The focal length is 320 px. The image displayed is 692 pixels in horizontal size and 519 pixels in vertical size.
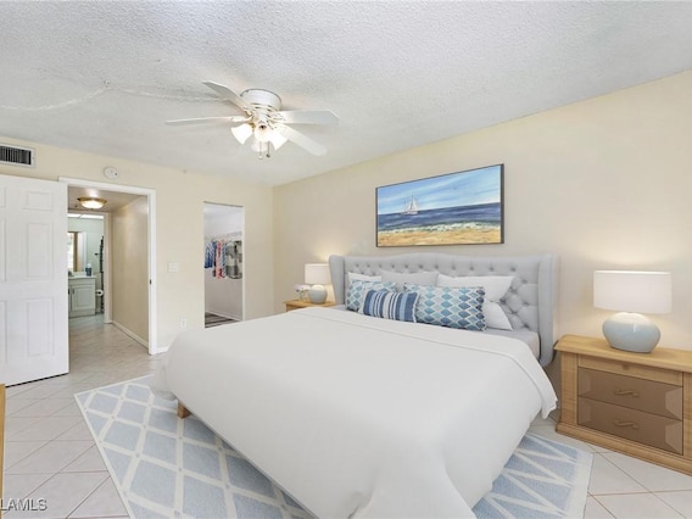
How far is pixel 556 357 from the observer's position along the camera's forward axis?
2.54 metres

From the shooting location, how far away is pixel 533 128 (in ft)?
8.69

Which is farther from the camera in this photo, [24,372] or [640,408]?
[24,372]

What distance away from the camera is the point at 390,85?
86.4 inches

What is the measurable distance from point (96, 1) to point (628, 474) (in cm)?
363

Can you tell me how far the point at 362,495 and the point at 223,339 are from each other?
54.5 inches

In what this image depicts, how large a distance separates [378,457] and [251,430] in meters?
0.72

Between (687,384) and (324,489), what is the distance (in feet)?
6.78

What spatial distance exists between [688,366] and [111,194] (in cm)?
597

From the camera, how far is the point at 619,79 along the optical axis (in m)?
2.12

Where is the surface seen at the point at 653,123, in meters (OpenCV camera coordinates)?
(2.11, -0.93, 2.13)

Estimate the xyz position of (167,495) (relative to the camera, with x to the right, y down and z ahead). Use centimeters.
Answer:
(-89, 119, 162)

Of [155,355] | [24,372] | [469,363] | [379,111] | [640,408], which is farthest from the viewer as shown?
[155,355]

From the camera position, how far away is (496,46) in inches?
70.3

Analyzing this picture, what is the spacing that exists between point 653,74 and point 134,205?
19.4 ft

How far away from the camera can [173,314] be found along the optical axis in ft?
14.0

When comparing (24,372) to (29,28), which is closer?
(29,28)

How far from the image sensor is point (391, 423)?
1.10 m

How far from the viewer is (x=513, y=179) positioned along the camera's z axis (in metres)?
2.76

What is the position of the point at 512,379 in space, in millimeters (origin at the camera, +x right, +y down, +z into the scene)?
(826, 594, 1559)

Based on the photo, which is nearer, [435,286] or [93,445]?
[93,445]

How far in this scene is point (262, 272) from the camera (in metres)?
5.24

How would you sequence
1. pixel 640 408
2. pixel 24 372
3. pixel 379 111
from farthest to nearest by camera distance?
pixel 24 372, pixel 379 111, pixel 640 408
